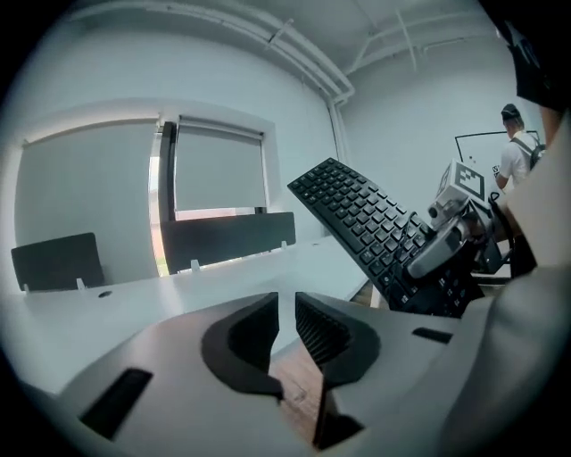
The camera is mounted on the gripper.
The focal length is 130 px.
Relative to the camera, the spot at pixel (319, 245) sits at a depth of 89.9 cm.
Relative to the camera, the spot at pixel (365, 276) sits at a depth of 40.6 cm.
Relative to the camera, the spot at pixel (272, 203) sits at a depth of 108.3 cm.
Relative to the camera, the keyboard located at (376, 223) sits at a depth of 17.2 cm.
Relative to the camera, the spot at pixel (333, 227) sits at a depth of 19.0 cm.
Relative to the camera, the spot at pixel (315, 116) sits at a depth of 134.1 cm.
